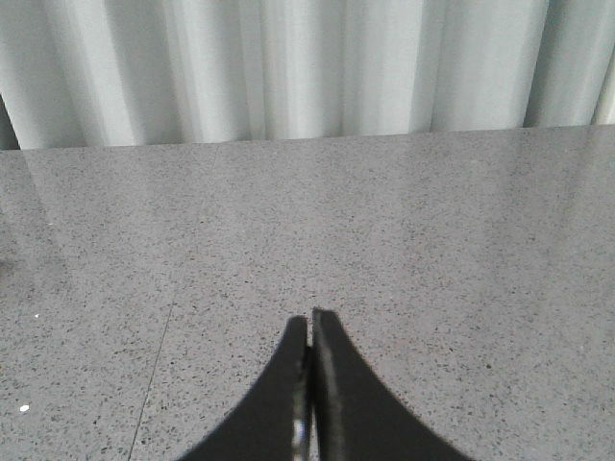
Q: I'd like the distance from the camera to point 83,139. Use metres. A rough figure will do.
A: 0.70
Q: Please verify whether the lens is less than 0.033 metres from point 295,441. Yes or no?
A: No
